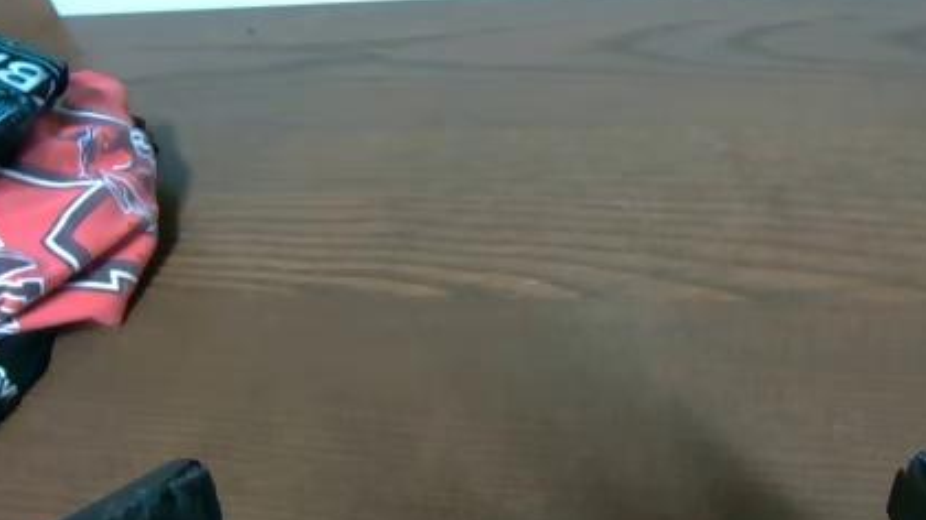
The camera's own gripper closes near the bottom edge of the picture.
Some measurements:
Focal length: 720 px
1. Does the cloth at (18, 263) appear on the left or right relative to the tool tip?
left
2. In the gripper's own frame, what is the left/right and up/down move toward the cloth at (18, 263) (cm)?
24.2 cm left, 7.8 cm down
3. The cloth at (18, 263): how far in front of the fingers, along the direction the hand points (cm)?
21.2 cm
